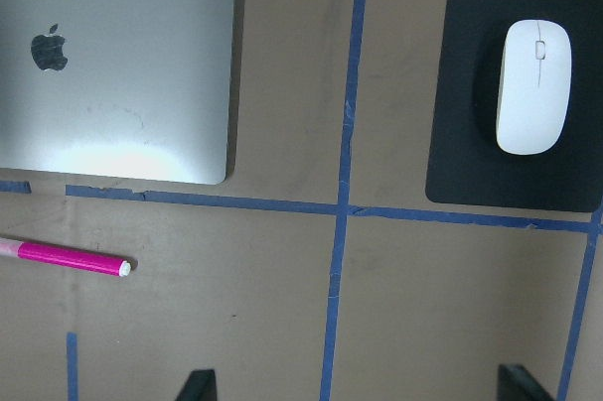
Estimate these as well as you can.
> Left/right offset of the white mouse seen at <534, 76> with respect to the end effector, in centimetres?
right by 16.5 centimetres
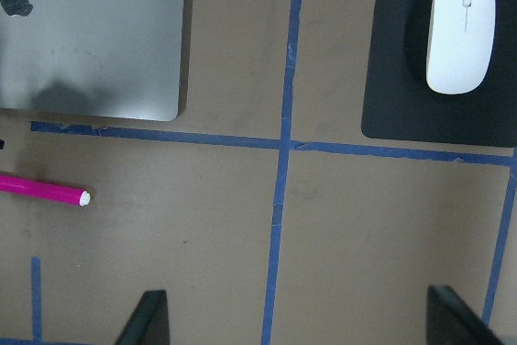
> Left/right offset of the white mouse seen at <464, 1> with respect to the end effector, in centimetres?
right by 16.8 centimetres
